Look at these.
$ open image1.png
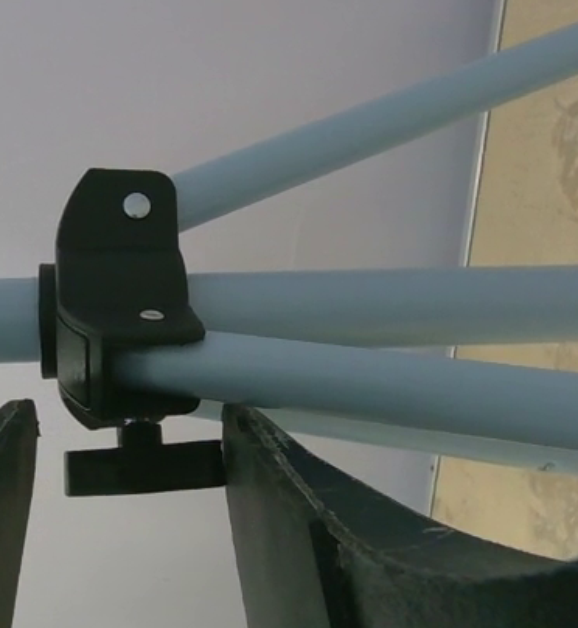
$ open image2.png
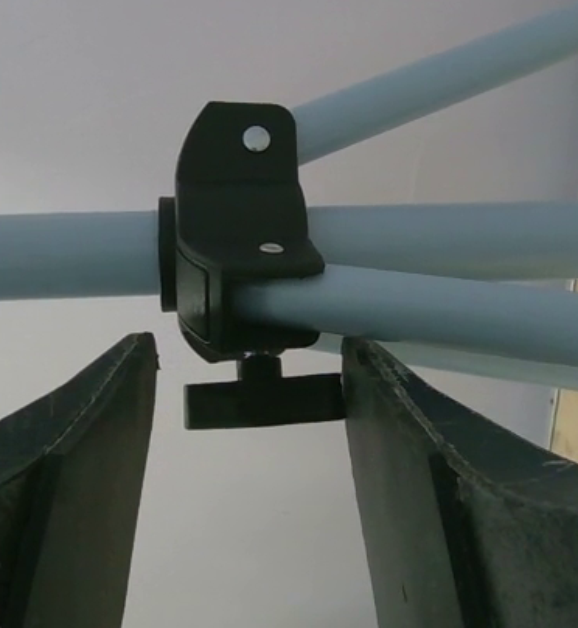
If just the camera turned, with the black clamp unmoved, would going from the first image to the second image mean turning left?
yes

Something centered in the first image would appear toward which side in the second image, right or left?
right

